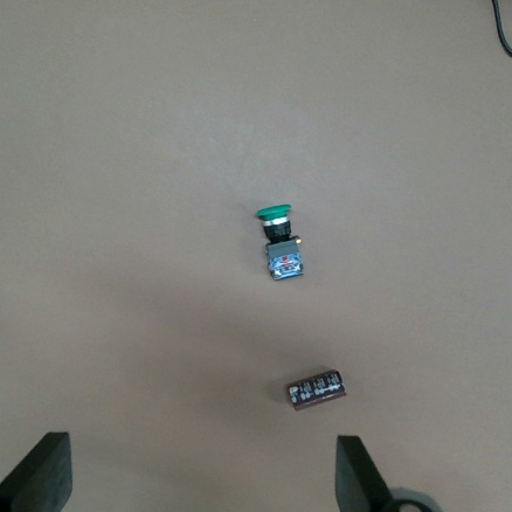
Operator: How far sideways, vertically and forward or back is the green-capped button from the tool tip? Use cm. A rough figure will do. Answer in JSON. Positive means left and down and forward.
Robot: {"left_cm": -6, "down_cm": -6, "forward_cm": 33}
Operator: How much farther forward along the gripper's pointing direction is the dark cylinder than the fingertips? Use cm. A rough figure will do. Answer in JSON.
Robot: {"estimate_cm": 34}
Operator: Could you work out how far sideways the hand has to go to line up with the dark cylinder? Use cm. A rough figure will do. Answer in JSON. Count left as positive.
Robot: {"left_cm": -10}
